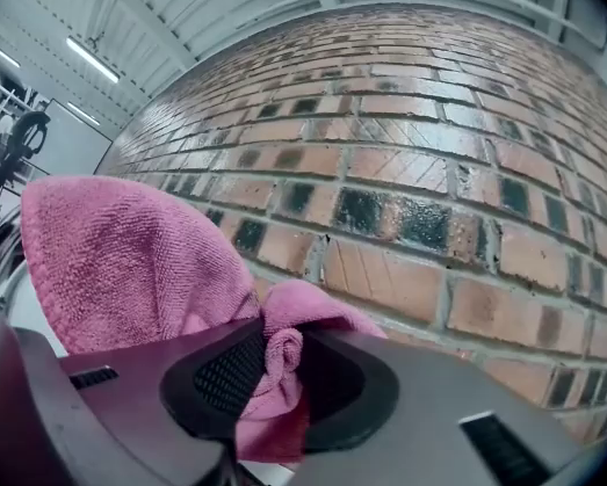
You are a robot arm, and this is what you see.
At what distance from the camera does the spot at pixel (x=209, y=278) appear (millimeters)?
The camera is 93 millimeters from the spot at pixel (x=209, y=278).
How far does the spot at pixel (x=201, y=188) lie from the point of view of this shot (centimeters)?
Around 28 centimeters.
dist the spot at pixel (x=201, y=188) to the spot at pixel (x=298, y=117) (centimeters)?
Just about 21 centimeters.
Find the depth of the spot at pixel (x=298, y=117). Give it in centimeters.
I'd say 25 centimeters.
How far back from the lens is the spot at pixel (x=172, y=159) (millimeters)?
368 millimeters.
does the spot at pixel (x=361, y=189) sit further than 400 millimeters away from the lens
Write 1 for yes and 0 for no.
0
